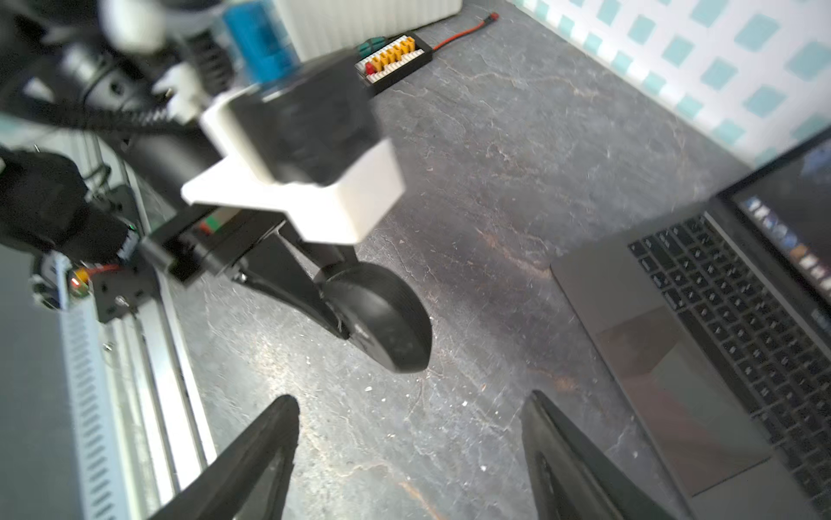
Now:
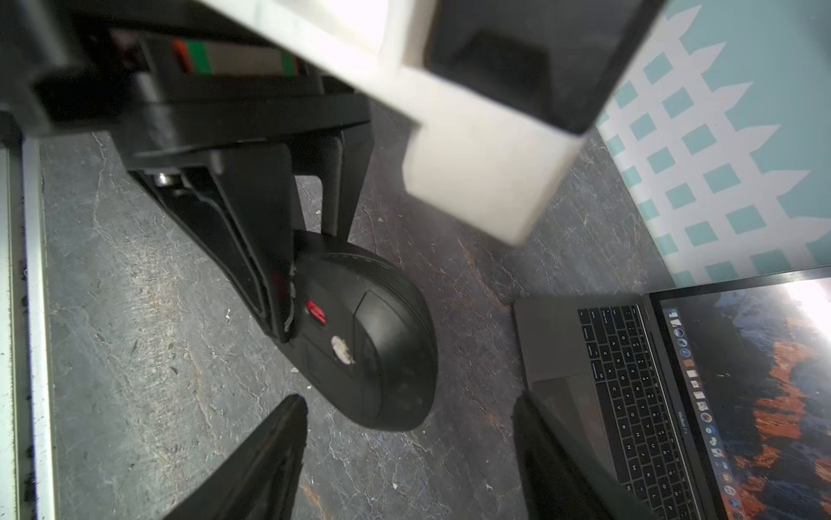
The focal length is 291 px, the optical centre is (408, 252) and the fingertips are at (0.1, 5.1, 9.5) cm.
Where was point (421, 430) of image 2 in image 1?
[493, 411]
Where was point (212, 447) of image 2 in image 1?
[324, 466]
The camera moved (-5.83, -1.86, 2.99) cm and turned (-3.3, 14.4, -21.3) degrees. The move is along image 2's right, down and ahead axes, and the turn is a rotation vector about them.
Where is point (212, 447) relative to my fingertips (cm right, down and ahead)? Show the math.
Match in image 1: (324, 466)
Lens distortion: small, but non-square pixels can throw off triangulation
Estimated depth ~ 22.9 cm
Right of the camera ~ -15.5 cm
Down from the camera ~ 14.4 cm
Offset = (right, down, depth) - fingertips = (-15.5, 14.4, 22.9) - (0.1, 5.1, 9.5) = (-15.6, 9.3, 13.4) cm
If I closed now, would that point be between the fingertips? no
